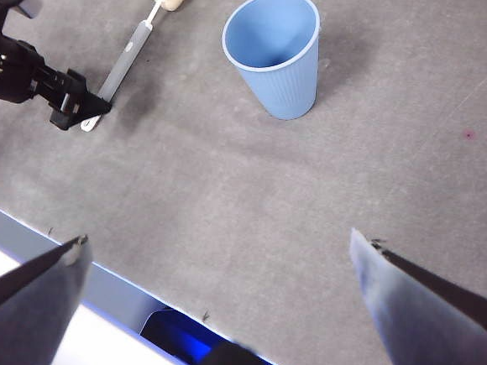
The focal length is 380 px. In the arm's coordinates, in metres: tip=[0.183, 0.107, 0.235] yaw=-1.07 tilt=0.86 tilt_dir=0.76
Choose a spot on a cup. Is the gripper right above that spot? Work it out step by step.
Cup: pixel (271, 34)
Going straight down, the gripper lands at: (295, 312)
Error right in the picture ≈ 0.004 m
Error up in the picture ≈ 0.246 m
Picture right, in the arm's axes = (cos(yaw), sin(yaw)) = (cos(-1.07), sin(-1.07)) = (0.480, -0.877)
Picture up, in the arm's axes = (-sin(yaw), cos(yaw)) = (0.877, 0.480)
Move = error right * picture right + error up * picture up = 0.004 * (0.480, -0.877) + 0.246 * (0.877, 0.480) = (0.218, 0.115) m
New position = tip + move = (0.183, 0.107) + (0.218, 0.115) = (0.401, 0.222) m
Length of the move = sqrt(0.218^2 + 0.115^2) = 0.246 m
Lined up (within 0.02 m)? 0.246 >= 0.02, so no
